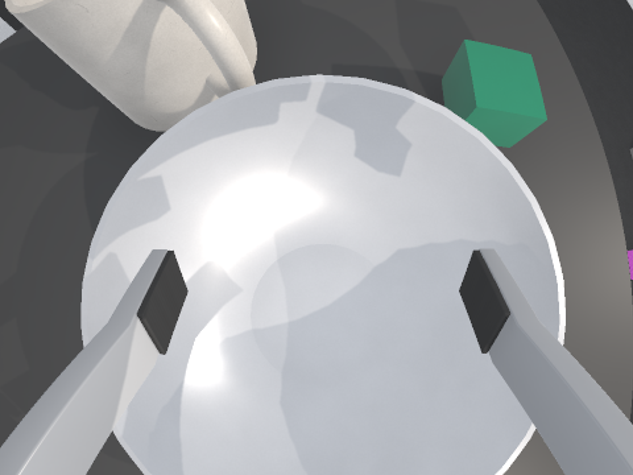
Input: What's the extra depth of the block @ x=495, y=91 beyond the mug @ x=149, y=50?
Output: 0.9 in
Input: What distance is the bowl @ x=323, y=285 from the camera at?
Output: 6.0 in
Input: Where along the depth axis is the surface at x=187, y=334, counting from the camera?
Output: 5.5 in
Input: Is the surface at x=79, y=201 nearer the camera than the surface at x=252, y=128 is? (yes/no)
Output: No
